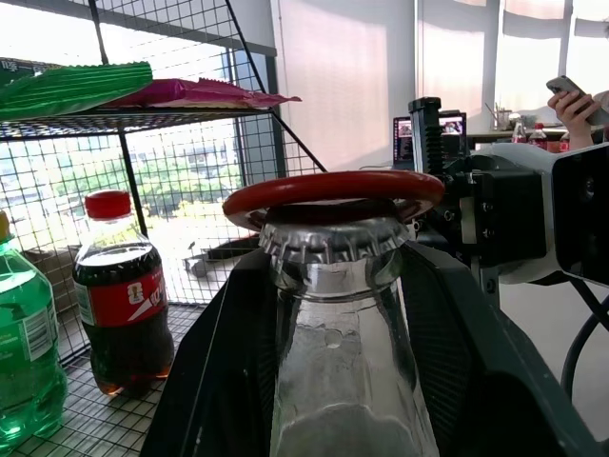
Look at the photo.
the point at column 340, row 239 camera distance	71 millimeters.
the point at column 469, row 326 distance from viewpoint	64 millimeters.
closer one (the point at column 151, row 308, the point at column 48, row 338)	The point at column 48, row 338.
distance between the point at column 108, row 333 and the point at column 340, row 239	255 millimeters.
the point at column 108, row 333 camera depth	267 millimeters.
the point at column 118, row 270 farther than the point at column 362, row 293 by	182 millimeters.
